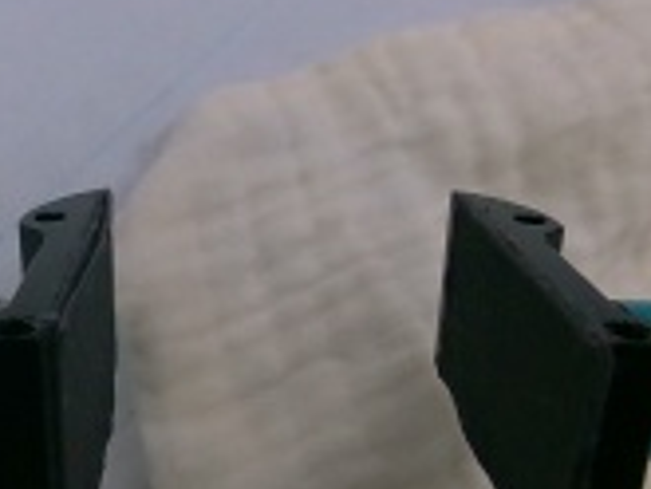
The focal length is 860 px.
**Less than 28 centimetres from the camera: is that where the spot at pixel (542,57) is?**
yes

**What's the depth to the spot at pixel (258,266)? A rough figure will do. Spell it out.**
eleven centimetres

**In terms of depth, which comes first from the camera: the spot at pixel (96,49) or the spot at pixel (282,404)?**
the spot at pixel (282,404)

